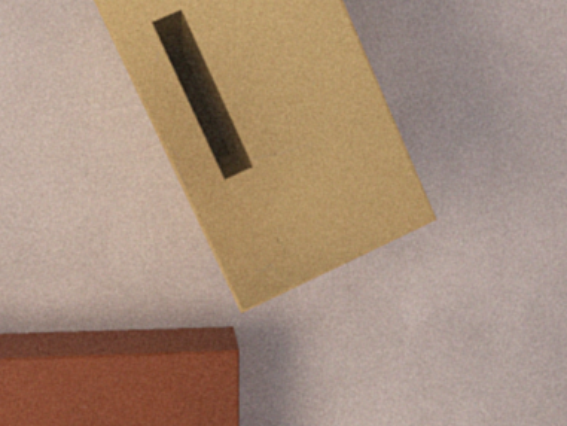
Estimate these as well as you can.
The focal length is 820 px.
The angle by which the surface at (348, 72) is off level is 0 deg.
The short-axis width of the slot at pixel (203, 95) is 0.5 centimetres.
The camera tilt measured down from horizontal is 81 deg.
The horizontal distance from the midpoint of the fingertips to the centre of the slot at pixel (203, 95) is 4.7 centimetres.
